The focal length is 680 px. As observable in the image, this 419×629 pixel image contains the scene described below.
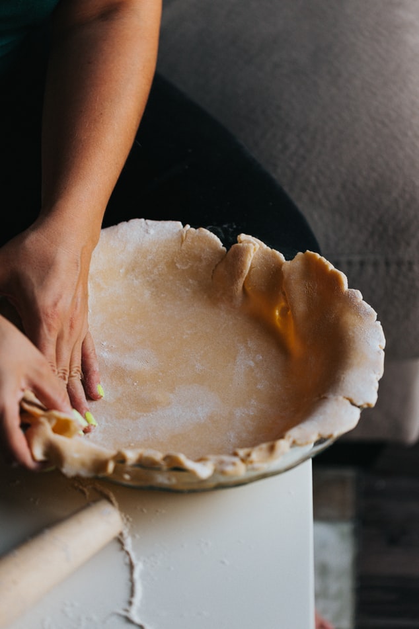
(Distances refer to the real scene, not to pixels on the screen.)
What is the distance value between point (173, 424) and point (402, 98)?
39.4 inches

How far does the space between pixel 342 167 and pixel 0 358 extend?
35.1 inches

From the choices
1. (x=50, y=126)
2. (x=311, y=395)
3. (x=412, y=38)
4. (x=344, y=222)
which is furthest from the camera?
(x=412, y=38)

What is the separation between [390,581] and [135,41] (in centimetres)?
117

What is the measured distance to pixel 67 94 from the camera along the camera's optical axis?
0.92m

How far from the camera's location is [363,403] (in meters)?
0.61

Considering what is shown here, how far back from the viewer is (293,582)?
0.60 m

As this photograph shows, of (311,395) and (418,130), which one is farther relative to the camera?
(418,130)

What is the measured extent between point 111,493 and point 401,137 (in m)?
0.97

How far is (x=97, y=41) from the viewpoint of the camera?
947 millimetres

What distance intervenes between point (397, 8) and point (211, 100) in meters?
0.54

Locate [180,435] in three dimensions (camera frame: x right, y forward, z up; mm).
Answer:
(-29, 658, -117)

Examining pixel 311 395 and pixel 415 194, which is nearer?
pixel 311 395

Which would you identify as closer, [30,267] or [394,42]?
[30,267]

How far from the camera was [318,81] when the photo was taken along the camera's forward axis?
1.42 meters

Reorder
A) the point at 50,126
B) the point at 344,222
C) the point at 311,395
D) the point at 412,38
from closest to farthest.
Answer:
the point at 311,395 → the point at 50,126 → the point at 344,222 → the point at 412,38

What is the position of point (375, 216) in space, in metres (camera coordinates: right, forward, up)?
(0.31, 1.27, 0.18)

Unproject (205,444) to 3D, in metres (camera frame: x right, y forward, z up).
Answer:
(0.00, 0.65, -0.12)

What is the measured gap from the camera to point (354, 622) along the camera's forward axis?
4.44ft

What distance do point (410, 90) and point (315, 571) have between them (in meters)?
1.01

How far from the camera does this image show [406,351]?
133 cm

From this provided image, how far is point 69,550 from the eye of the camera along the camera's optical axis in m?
0.58

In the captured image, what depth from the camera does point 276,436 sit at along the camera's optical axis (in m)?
0.64
